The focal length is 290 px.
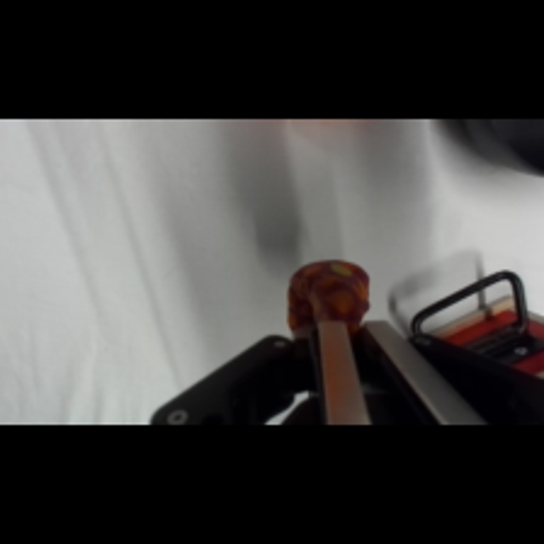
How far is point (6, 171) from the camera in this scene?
25.2 centimetres

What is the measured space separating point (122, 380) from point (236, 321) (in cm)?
13.7

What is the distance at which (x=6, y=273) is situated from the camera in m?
0.274

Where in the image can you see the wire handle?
(465,295)

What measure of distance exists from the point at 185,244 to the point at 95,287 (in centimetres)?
9.8

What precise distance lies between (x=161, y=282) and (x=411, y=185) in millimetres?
256

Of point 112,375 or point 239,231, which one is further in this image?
point 112,375

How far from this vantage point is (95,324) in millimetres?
292

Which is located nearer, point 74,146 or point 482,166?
point 74,146

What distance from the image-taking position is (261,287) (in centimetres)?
29.3

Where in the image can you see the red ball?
(326, 287)

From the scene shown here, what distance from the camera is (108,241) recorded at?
0.894ft

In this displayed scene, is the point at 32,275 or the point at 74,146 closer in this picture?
the point at 74,146

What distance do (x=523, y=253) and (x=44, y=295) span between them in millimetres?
476

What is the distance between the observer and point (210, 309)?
11.62 inches

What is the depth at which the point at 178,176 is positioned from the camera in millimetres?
262

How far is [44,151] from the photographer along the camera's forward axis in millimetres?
250

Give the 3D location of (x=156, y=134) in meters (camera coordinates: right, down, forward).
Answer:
(-0.100, -0.122, 0.252)

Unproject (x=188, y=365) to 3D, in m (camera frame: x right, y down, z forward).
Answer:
(-0.089, 0.095, 0.309)
